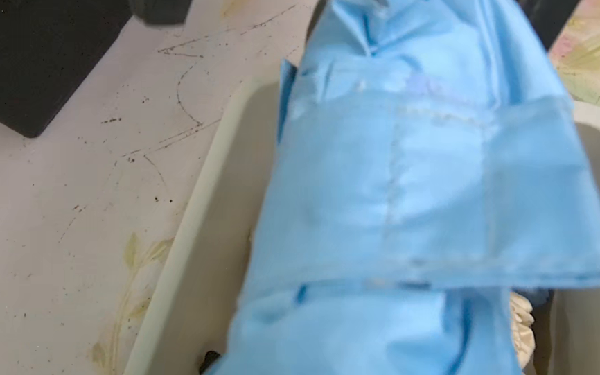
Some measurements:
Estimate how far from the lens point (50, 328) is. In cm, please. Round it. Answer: About 41 cm
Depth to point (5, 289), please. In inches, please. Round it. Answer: About 17 in
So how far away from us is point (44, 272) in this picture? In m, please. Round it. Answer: About 0.43 m
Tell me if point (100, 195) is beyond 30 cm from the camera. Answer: Yes
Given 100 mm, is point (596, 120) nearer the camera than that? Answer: No
